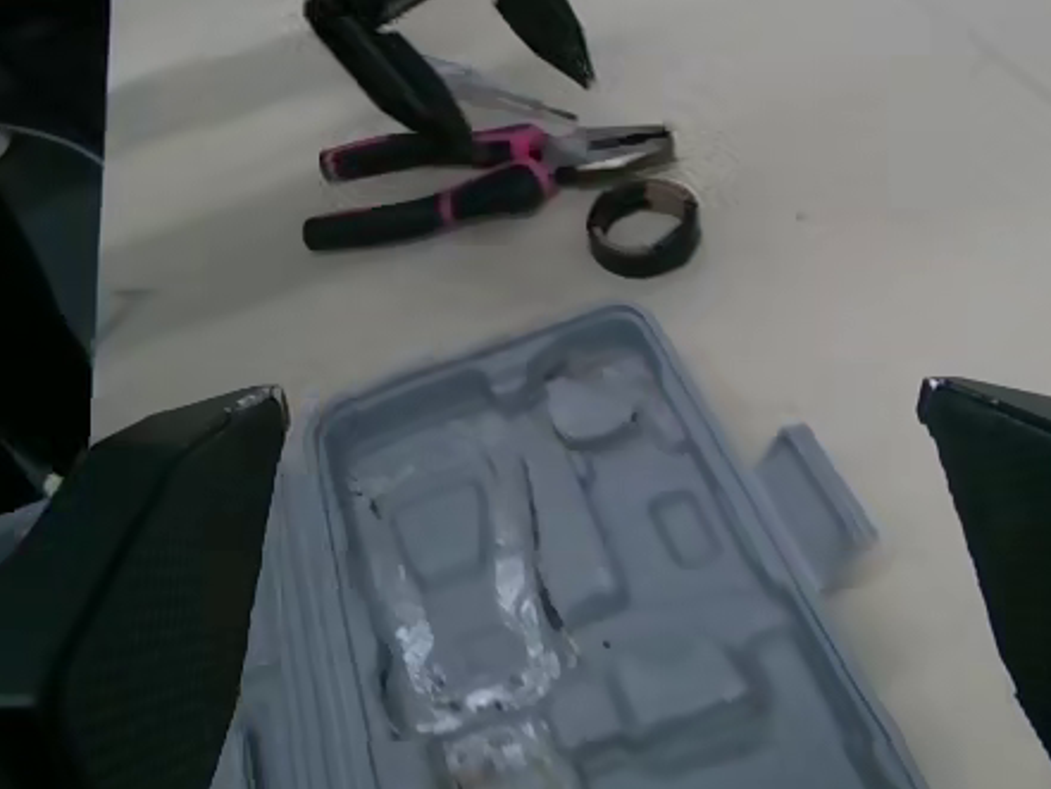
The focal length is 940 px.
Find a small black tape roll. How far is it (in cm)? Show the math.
Pixel: (661, 196)
Edges: (587, 235), (698, 223)
Size in the image = √((698 − 587)² + (235 − 223)²) = 112 px
Actual size ≈ 4.1 cm
Depth = focal length × actual size ÷ size in the image = 940 × 4.1 ÷ 112 = 34.4 cm
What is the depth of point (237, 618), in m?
0.085
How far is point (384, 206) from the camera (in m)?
0.385
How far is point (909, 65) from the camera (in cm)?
40.3
